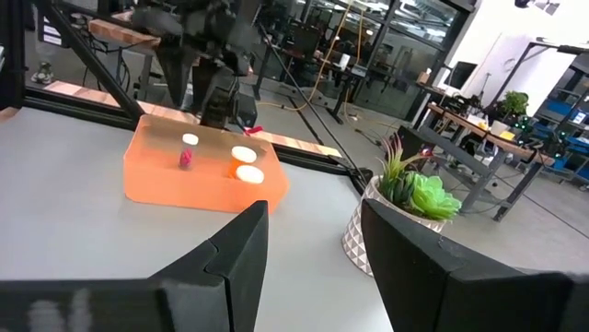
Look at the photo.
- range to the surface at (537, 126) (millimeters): 2880
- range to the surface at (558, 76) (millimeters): 3349
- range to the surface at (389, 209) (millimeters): 95
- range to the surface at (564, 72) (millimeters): 3414
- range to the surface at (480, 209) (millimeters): 3138
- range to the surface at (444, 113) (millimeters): 3261
